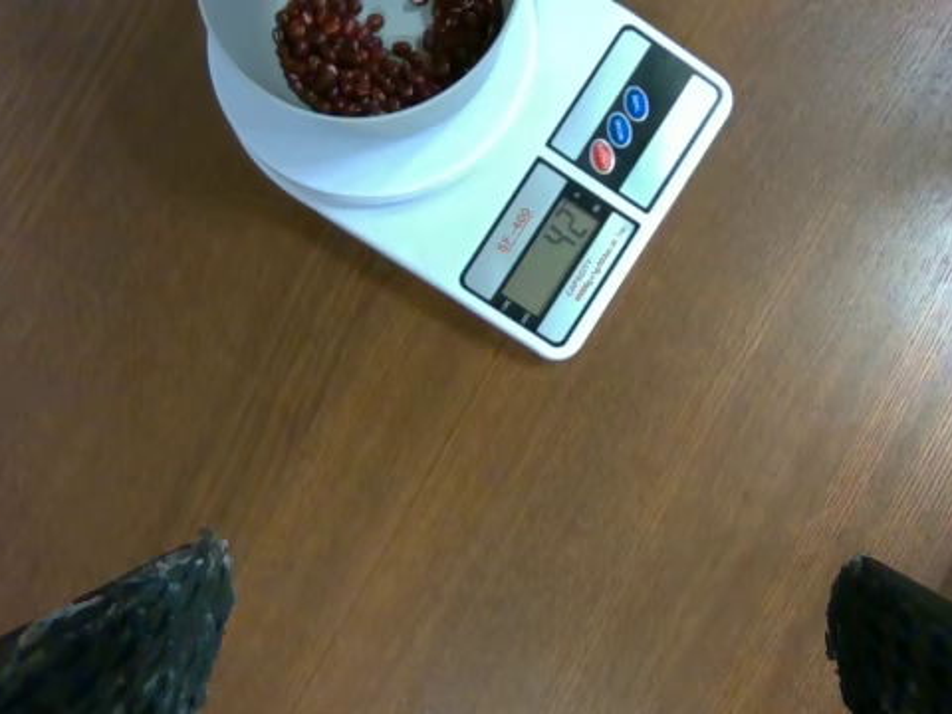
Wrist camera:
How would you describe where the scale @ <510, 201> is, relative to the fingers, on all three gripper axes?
left: 13 millimeters; up: 8 millimeters; forward: 219 millimeters
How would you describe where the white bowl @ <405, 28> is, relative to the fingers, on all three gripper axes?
left: 57 millimeters; up: 78 millimeters; forward: 235 millimeters
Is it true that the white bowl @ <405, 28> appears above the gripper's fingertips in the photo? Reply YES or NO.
YES
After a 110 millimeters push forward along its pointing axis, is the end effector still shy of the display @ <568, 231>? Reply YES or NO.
YES
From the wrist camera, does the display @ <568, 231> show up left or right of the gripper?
right
